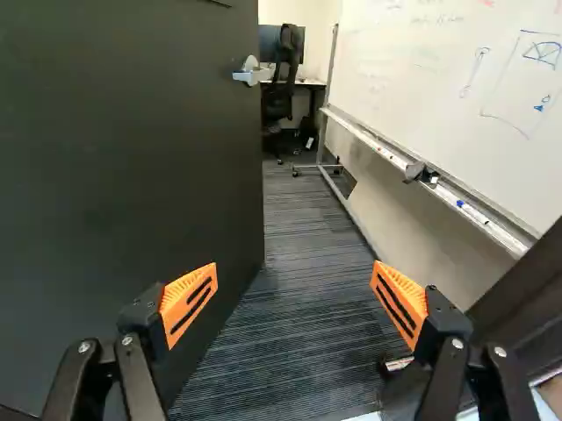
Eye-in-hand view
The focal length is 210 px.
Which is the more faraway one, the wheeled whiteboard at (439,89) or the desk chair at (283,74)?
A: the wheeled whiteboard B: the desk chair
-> B
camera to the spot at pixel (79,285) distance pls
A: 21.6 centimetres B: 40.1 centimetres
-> B
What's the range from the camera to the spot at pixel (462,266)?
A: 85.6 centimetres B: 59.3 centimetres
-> A
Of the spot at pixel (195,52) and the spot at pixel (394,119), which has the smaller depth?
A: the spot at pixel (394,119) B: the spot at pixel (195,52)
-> B
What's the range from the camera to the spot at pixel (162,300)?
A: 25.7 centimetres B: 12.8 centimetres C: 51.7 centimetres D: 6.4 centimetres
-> B
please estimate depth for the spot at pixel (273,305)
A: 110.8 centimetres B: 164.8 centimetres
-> A
